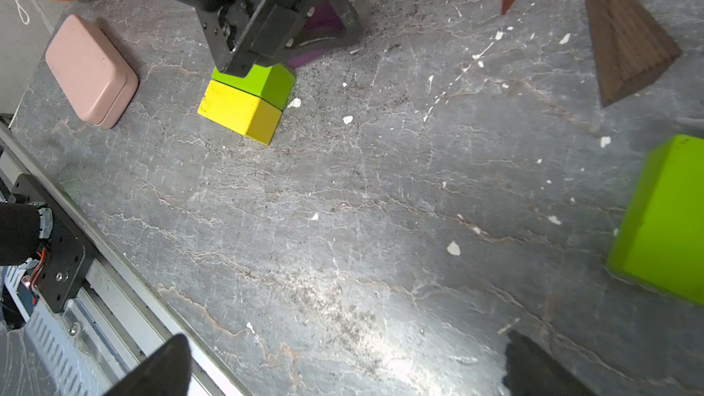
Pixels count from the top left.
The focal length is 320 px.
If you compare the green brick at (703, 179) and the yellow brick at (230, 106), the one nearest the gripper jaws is the green brick.
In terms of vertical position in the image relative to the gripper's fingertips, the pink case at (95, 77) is further up.
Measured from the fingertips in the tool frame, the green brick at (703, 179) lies 5.6 in to the right, 1.0 in up and 2.1 in forward.
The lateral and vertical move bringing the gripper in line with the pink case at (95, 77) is 11.1 in to the left and 0.6 in up.
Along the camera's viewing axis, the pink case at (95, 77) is 13.4 in out.
